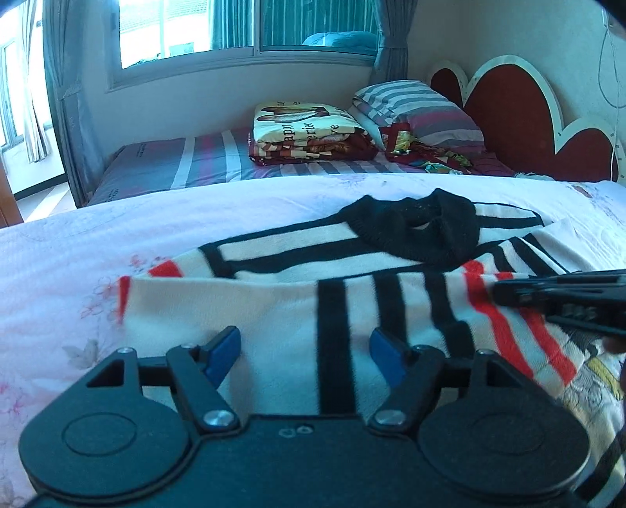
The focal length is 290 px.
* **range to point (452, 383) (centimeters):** 8.7
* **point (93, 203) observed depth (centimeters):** 83.0
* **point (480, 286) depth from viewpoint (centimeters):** 18.4
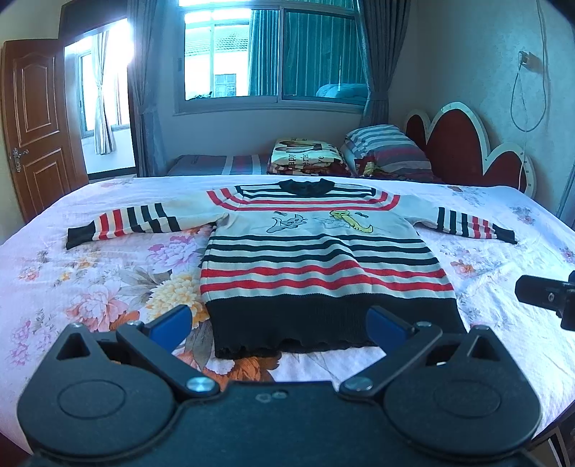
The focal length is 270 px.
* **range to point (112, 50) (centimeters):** 243.9
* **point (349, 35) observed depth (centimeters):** 175.9
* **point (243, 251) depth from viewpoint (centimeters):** 46.2
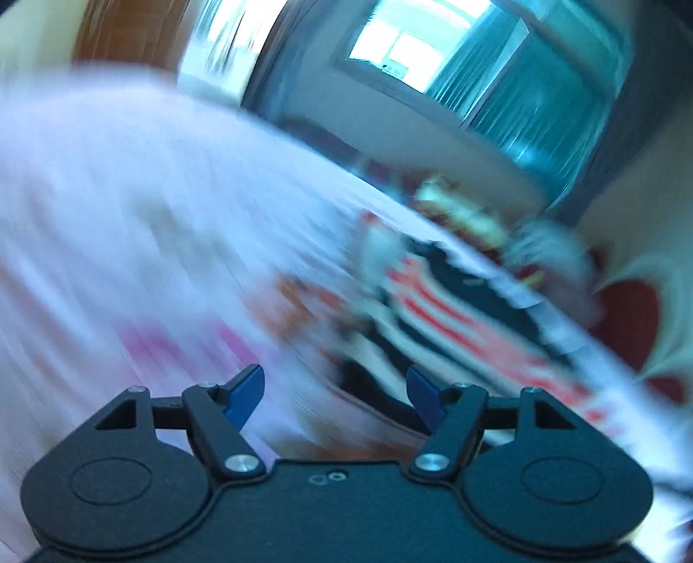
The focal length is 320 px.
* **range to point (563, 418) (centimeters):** 7.0
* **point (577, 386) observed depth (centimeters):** 35.4
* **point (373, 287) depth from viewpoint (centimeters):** 27.1
